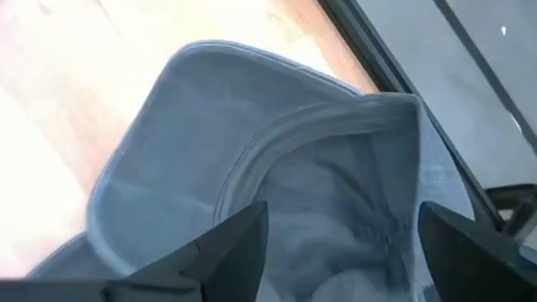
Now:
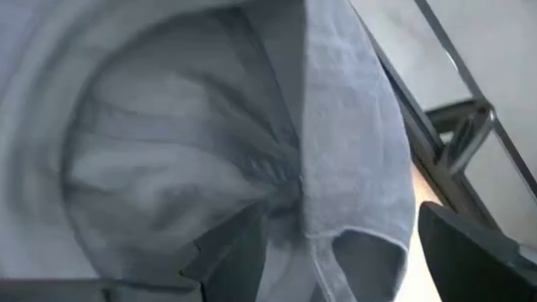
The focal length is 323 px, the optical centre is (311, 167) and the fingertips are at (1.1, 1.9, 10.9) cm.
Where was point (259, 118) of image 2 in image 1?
[363, 195]
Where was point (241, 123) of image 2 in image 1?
[353, 199]
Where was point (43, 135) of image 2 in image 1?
[241, 202]
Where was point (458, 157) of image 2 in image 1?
[518, 231]
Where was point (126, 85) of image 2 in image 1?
[286, 171]
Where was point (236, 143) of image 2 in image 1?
[349, 212]
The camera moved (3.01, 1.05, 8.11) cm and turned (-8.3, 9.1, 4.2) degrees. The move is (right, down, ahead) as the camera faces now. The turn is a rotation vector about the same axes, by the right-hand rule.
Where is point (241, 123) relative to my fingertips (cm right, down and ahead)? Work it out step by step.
Same point in image 1: (353, 199)
Lens distortion: small
Without the rotation = (353, 199) rotated by (8.3, -9.1, -4.2) degrees = (302, 151)
Disparity in x = 302 − 241 = 61 px
Pixels from centre = 302 − 311 = -9 px
Depth = (focal length × move right − pixels from centre × move ahead) ÷ disparity = (323 × 3.01 − (-9) × 8.11) ÷ 61 = (972.23 − (-72.99)) ÷ 61 = 1045.22 ÷ 61 = 17.1 cm
Right of the camera = (x − centre x) × depth ÷ focal length = (241 − 311) × 17.1 ÷ 323 = -3.7 cm
Down from the camera = (y − centre y) × depth ÷ focal length = (123 − 167) × 17.1 ÷ 323 = -2.3 cm
From the fingertips = (right, down, depth) − fingertips = (-3.7, -2.3, 17.1) − (1.1, 1.9, 10.9) = (-4.8, -4.2, 6.2) cm
Would closing now pinch that exact spot? no
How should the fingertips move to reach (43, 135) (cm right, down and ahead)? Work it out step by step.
Same point in image 1: (241, 202)
Lens distortion: small
Without the rotation = (241, 202) rotated by (8.3, -9.1, -4.2) degrees = (187, 163)
Disparity in x = 187 − 43 = 144 px
Pixels from centre = 187 − 311 = -124 px
Depth = (focal length × move right − pixels from centre × move ahead) ÷ disparity = (323 × 3.01 − (-124) × 8.11) ÷ 144 = (972.23 − (-1005.64)) ÷ 144 = 1977.87 ÷ 144 = 13.7 cm
Right of the camera ≈ -11.5 cm
Down from the camera ≈ -1.4 cm
From the fingertips = (right, down, depth) − fingertips = (-11.5, -1.4, 13.7) − (1.1, 1.9, 10.9) = (-12.6, -3.3, 2.8) cm
Would closing now pinch that exact spot? no
